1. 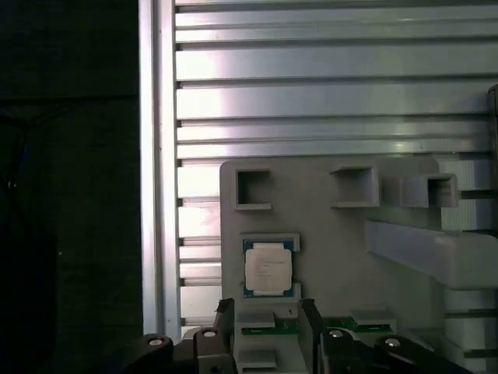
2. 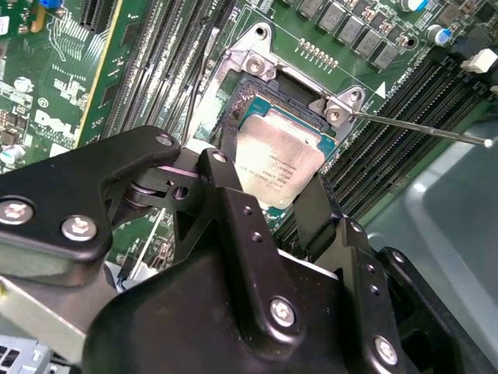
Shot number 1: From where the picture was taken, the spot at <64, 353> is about 1125 mm away.
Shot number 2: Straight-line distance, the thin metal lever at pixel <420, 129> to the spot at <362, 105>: 49 mm.
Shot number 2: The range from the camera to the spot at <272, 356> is 60 mm.
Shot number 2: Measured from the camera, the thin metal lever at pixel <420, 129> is 114 mm away.
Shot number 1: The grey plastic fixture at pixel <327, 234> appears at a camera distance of 302 mm.
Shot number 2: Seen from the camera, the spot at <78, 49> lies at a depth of 148 mm.
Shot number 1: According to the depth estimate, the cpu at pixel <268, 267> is 286 mm from the camera.
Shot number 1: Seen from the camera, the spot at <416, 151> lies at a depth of 310 mm.
